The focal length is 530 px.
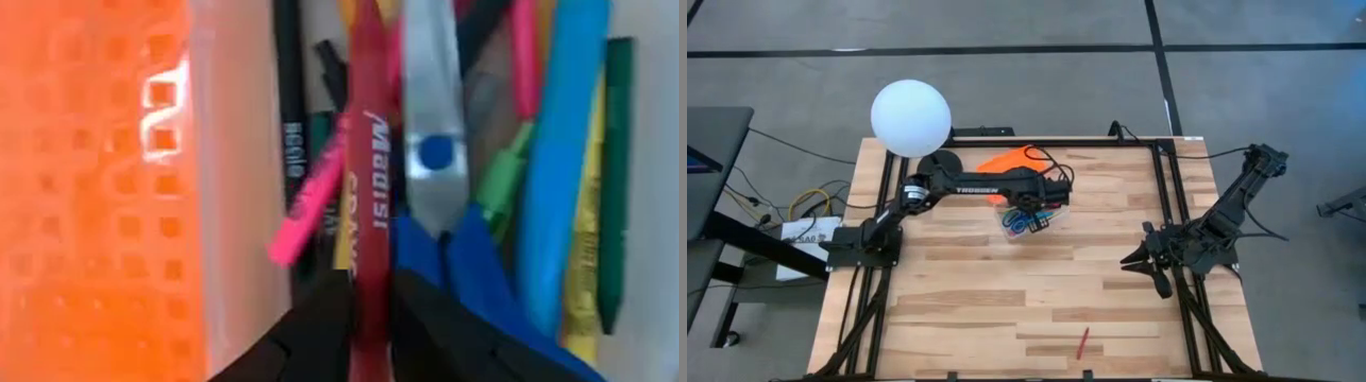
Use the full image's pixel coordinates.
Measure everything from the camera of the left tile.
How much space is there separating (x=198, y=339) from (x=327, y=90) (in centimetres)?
10.9

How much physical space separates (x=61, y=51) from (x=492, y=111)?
16.0 centimetres

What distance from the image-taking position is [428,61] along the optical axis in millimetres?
142

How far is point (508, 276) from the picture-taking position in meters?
0.148

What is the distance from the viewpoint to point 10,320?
22.4 centimetres

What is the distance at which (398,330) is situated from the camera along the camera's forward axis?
3.56 inches

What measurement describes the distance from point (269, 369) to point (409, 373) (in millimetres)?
29

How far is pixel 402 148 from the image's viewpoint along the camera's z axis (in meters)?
0.148

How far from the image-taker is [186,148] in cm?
19.0

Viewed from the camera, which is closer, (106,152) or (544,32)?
(544,32)

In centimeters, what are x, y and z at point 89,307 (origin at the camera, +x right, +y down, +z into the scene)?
(-10.4, 4.8, 21.4)

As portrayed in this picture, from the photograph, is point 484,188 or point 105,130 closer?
point 484,188

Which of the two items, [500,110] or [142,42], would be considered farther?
[142,42]

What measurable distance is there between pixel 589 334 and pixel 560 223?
0.119ft

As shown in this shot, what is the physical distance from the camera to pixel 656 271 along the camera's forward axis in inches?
6.21

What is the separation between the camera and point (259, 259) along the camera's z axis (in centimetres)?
17.8

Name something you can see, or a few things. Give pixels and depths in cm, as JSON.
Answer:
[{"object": "bright orange ribbed lid", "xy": [59, 148], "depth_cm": 20.6}, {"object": "black pencil", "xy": [288, 67], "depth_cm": 16.2}, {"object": "light blue pen", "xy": [556, 148], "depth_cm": 13.8}, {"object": "pink pen", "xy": [319, 197], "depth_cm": 15.4}]

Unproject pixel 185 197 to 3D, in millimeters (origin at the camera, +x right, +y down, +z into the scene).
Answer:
(-57, 3, 194)
